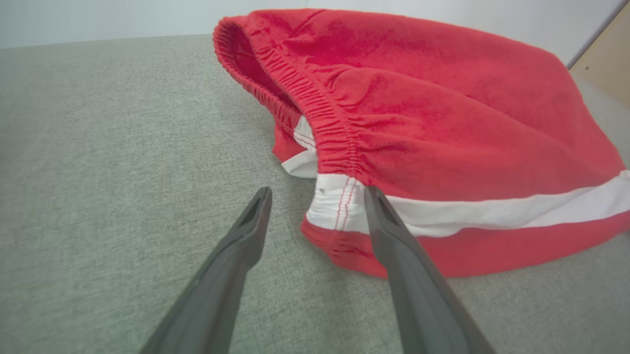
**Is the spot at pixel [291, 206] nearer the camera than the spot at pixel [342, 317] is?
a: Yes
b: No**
b

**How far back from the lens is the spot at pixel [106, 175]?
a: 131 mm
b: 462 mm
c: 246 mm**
a

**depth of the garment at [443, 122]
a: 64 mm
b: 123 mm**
b

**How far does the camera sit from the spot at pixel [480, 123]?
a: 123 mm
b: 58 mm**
a

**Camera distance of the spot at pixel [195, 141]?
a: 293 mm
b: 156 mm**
b

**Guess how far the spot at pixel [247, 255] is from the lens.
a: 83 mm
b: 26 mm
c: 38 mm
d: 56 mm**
a

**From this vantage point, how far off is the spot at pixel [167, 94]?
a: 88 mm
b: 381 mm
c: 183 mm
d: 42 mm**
c

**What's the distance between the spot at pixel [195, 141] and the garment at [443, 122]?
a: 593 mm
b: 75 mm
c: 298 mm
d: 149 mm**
d

